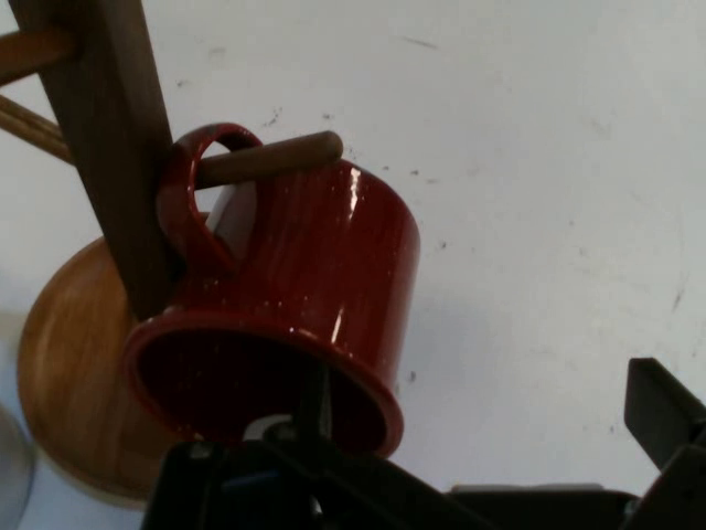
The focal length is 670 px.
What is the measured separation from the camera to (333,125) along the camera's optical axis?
1.417ft

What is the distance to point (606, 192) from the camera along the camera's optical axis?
1.352 feet

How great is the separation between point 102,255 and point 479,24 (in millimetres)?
319

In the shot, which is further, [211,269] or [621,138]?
[621,138]

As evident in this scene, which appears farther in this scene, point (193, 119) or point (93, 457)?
point (193, 119)

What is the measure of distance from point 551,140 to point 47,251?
0.310m

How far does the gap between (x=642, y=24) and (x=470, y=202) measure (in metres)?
0.231

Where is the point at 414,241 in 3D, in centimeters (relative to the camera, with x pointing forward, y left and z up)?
(26.8, -2.4, 0.9)

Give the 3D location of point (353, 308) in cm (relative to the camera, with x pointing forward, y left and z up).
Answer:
(21.5, 0.0, -1.4)

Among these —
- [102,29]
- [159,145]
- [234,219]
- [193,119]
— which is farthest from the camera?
[193,119]

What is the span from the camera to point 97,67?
0.171 metres

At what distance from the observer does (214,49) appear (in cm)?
46.6

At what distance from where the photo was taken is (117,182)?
0.684 feet

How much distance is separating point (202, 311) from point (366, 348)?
5.2 centimetres

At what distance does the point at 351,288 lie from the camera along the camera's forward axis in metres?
0.220

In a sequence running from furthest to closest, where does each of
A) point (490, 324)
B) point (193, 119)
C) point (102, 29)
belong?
point (193, 119), point (490, 324), point (102, 29)

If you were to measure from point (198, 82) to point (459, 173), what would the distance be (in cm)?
18.4

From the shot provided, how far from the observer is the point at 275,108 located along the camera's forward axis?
43.7cm

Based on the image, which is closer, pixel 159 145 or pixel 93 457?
pixel 159 145

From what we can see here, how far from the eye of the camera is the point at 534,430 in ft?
1.066

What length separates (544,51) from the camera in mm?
484

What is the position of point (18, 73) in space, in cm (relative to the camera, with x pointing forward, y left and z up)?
(14.0, 7.0, 4.0)

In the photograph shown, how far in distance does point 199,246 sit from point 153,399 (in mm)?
69
